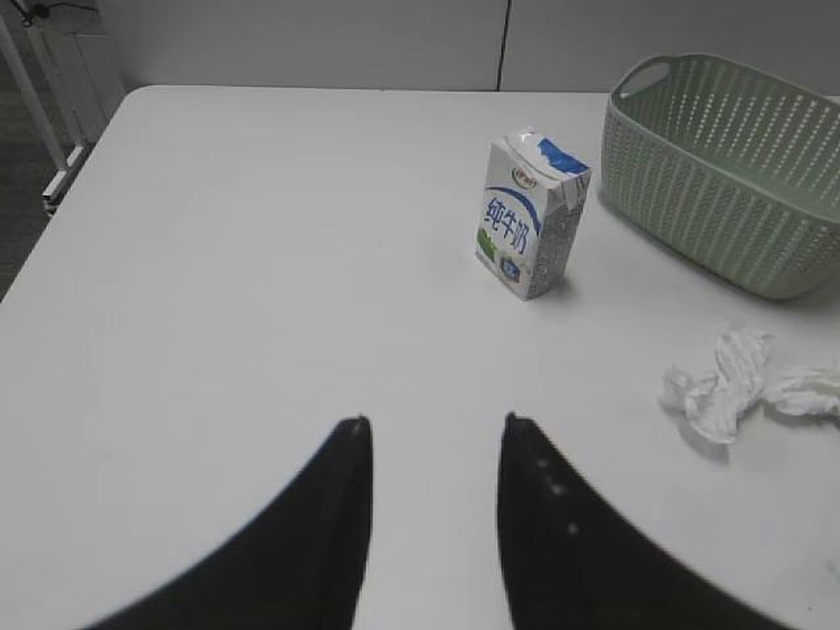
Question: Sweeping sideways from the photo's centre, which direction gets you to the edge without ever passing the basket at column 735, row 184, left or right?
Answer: left

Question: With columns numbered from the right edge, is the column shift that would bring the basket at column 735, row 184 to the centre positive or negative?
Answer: positive

